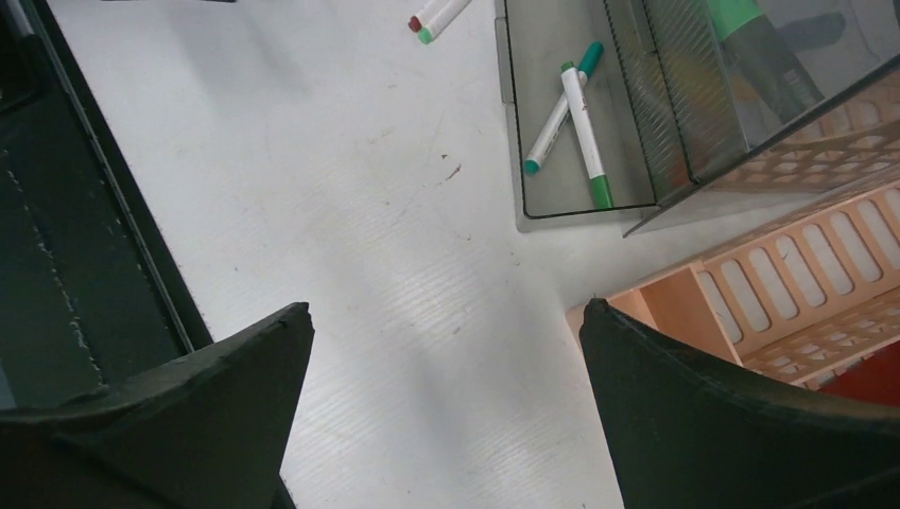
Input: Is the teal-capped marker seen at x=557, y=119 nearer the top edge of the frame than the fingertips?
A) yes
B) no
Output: A
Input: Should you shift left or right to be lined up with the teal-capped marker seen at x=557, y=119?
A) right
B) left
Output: A
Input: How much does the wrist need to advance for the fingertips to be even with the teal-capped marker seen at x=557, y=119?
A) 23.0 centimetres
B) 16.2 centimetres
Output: A
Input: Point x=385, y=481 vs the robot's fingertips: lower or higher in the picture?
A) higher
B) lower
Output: B
